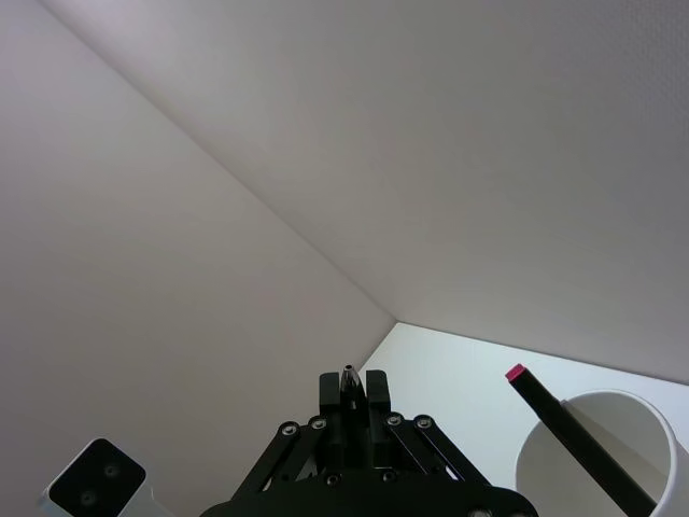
Q: The surface at column 280, row 275 is how far from the camera in centimeters?
A: 86.5 centimeters
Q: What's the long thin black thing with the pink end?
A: It looks like a black marker or pen with a pink tip.
Q: Looking at this photo, what's the depth of the cup seen at column 646, row 414 in centimeters?
A: 21.5 centimeters
Q: What depth would a depth sensor at the camera report for the surface at column 210, row 140 in centimeters?
A: 76.4 centimeters
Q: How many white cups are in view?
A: There is one white cup.
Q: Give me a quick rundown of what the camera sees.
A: A black gripper points into a corner of plain pale walls above a white surface. A white, round-rimmed container is at the lower right with a dark stick-like item in it, and part of a white device with a black face shows at the lower left.
